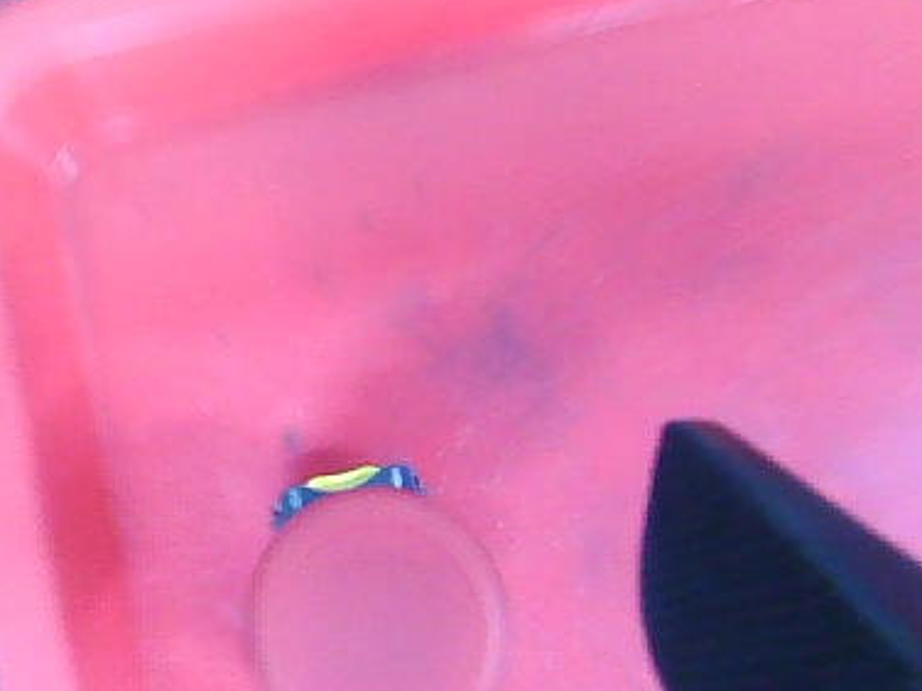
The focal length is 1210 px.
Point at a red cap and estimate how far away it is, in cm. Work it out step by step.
Position in the image: (381, 630)
Endpoints: (252, 630), (502, 597)
Span in the image = sqrt((502 - 252)^2 + (630 - 597)^2) = 252 px
True span ≈ 3.8 cm
Distance from the camera = focal length * true span / span in the image = 1210 * 3.8 / 252 = 18.2 cm
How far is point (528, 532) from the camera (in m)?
0.256
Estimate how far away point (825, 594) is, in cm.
9.0
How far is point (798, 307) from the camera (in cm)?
26.5
